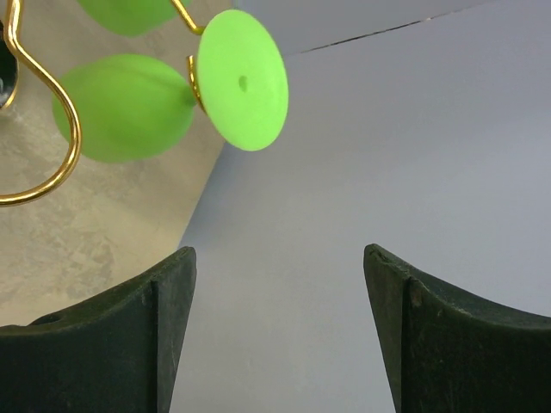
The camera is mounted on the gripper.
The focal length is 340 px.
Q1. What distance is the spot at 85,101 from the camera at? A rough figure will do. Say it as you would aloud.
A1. Nine inches

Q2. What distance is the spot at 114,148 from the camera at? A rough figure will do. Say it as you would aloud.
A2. Ten inches

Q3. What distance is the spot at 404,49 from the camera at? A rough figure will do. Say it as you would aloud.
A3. Twenty-two inches

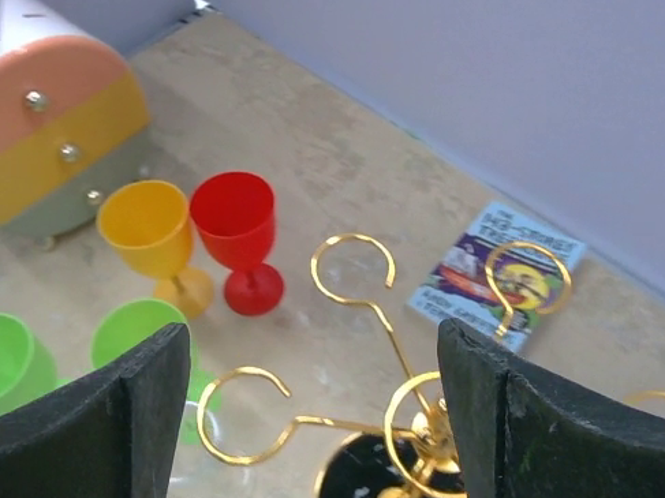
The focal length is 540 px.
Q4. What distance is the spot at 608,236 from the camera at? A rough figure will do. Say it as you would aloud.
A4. Twenty-six inches

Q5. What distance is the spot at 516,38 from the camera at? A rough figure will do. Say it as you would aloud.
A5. Twenty-three inches

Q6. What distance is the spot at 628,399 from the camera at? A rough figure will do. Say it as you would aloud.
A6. Twenty-three inches

